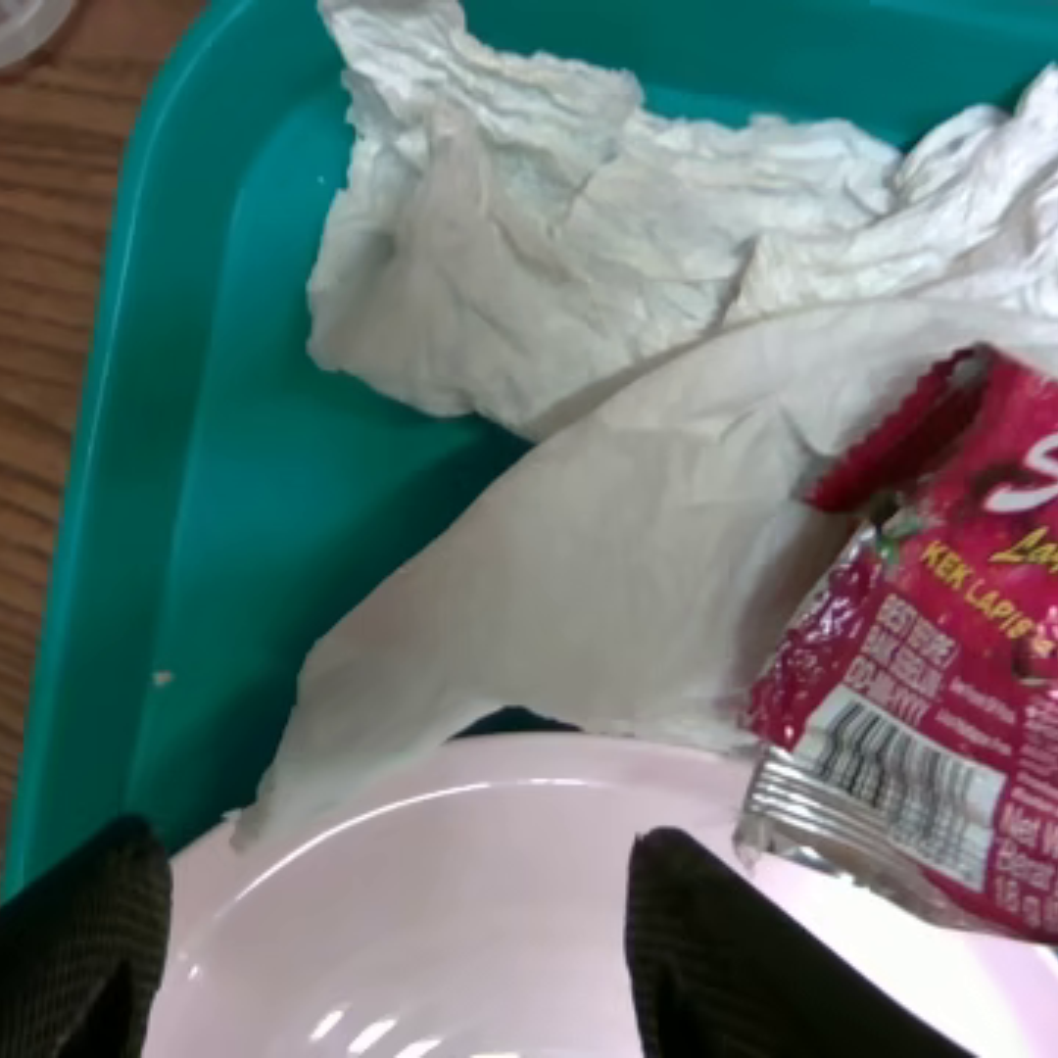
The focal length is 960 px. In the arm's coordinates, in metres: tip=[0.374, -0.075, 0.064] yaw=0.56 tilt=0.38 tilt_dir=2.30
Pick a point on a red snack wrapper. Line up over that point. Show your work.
Red snack wrapper: pixel (1041, 715)
Going straight down, the gripper lands at: (412, 759)
Offset right in the picture ≈ 0.087 m
Offset up in the picture ≈ 0.005 m
Picture right, in the arm's axes = (cos(yaw), sin(yaw)) = (cos(0.56), sin(0.56)) = (0.847, 0.531)
Picture up, in the arm's axes = (-sin(yaw), cos(yaw)) = (-0.531, 0.847)
Move = offset right × picture right + offset up × picture up = 0.087 × (0.847, 0.531) + 0.005 × (-0.531, 0.847) = (0.071, 0.050) m
Target = tip + move = (0.374, -0.075) + (0.071, 0.050) = (0.445, -0.025) m
Length of the move = √(0.071² + 0.050²) = 0.087 m
Lined up to begin with (within 0.02 m)? 0.087 ≥ 0.02, so no
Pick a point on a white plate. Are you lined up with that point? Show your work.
White plate: pixel (404, 936)
Going straight down, the gripper lands at: (412, 759)
Offset right in the picture ≈ -0.002 m
Offset up in the picture ≈ -0.040 m
Picture right, in the arm's axes = (cos(yaw), sin(yaw)) = (cos(0.56), sin(0.56)) = (0.847, 0.531)
Picture up, in the arm's axes = (-sin(yaw), cos(yaw)) = (-0.531, 0.847)
Move = offset right × picture right + offset up × picture up = -0.002 × (0.847, 0.531) + (-0.040) × (-0.531, 0.847) = (0.020, -0.035) m
Target = tip + move = (0.374, -0.075) + (0.020, -0.035) = (0.394, -0.110) m
Length of the move = √(0.020² + (-0.035)²) = 0.040 m
Lined up (within 0.02 m)? 0.040 ≥ 0.02, so no
